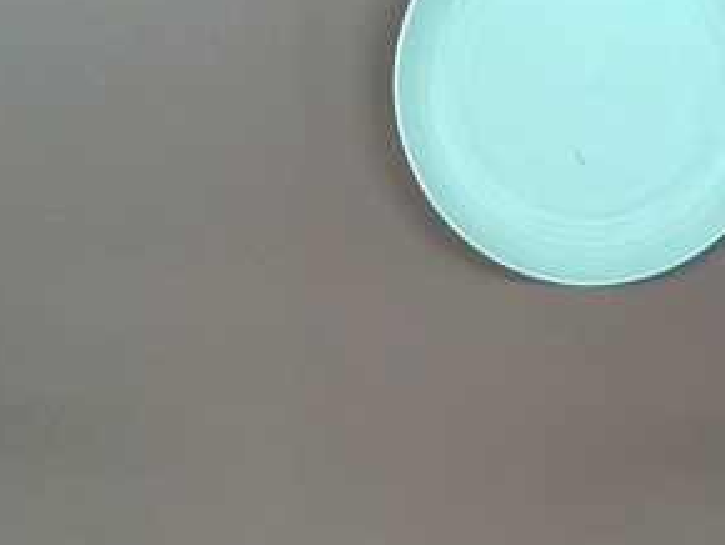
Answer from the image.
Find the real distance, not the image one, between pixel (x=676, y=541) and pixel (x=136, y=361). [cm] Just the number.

36.4

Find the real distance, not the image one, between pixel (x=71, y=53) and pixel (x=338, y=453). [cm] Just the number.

28.6

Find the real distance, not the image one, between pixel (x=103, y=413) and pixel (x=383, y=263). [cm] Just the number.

20.4

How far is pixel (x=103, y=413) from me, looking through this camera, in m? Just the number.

0.638

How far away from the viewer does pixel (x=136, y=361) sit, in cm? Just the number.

62.7

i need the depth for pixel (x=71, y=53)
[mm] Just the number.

591

